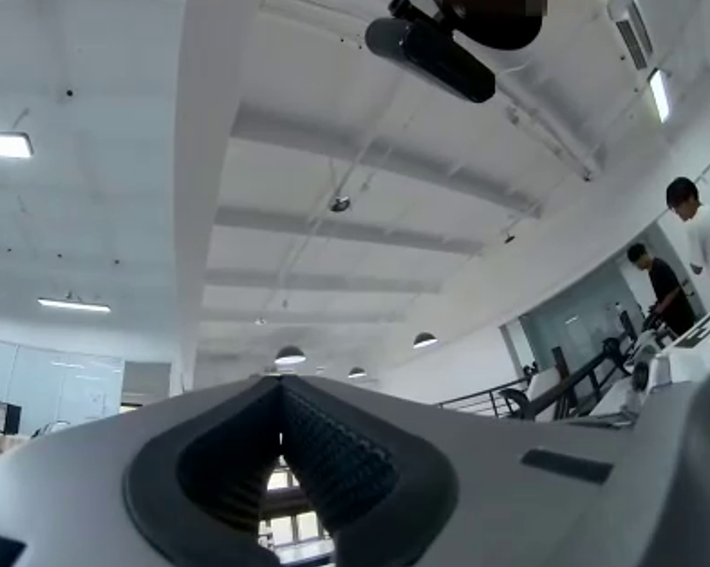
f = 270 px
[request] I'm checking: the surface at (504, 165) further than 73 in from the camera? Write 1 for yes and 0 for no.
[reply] 1
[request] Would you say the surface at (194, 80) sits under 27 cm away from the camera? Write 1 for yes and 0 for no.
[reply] 0
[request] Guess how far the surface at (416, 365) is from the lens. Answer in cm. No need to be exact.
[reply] 768 cm
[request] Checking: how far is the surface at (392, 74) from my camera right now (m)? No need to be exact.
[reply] 2.15 m
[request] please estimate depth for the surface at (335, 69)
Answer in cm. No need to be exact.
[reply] 196 cm
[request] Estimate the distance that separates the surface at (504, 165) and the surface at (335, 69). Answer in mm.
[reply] 2967 mm
